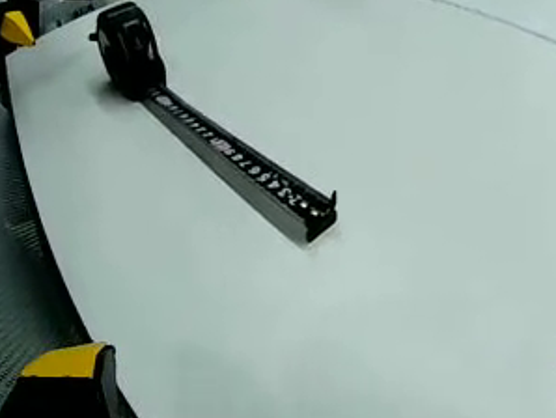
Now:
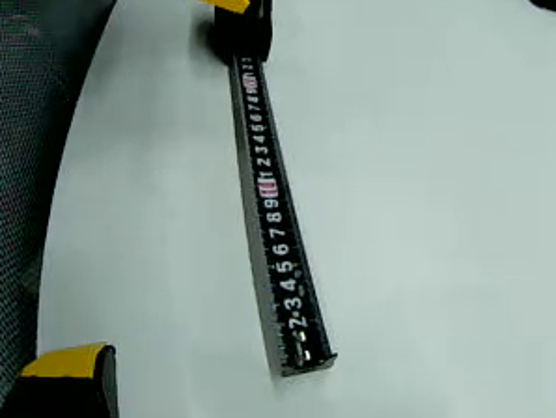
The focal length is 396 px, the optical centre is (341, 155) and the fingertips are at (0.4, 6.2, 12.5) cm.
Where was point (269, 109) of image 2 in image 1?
[194, 110]
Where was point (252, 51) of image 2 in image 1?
[154, 82]
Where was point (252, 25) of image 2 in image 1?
[147, 65]
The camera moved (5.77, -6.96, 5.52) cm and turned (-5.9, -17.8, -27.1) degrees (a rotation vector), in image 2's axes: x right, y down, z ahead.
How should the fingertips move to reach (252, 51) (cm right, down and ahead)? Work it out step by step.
Match in image 1: (154, 82)
Lens distortion: too large to triangulate
Depth by eye: about 30.3 cm
Right of the camera: about -7.0 cm
Down from the camera: about -8.3 cm
Offset = (right, down, depth) - fingertips = (-7.0, -8.3, 30.3) - (0.4, 6.2, 12.5) = (-7.4, -14.5, 17.8) cm
Would closing now pinch that exact spot? no
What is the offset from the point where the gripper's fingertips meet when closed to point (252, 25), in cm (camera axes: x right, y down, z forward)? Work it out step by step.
Match in image 1: (147, 65)
Lens distortion: too large to triangulate
Depth by eye: about 29.2 cm
Right of the camera: about -6.9 cm
Down from the camera: about -10.2 cm
Offset = (right, down, depth) - fingertips = (-6.9, -10.2, 29.2) - (0.4, 6.2, 12.5) = (-7.3, -16.4, 16.7) cm
Would closing now pinch that exact spot? no
